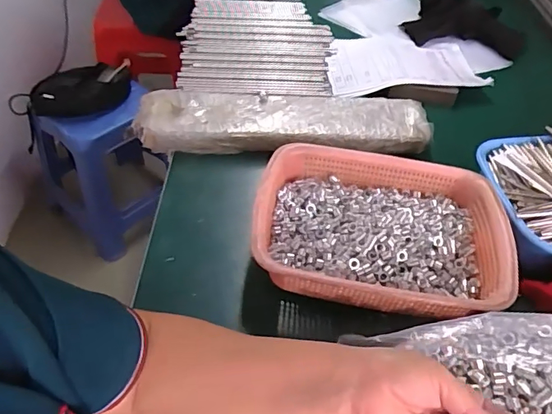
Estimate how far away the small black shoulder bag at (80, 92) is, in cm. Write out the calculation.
Edges: (30, 102), (131, 81)
Real span ≈ 27.8 cm
Span in pixels = sqrt((131 - 30)^2 + (102 - 81)^2) = 103 px
Focal length ≈ 470 px
Depth = focal length * real span / span in pixels = 470 * 27.8 / 103 = 126.9 cm
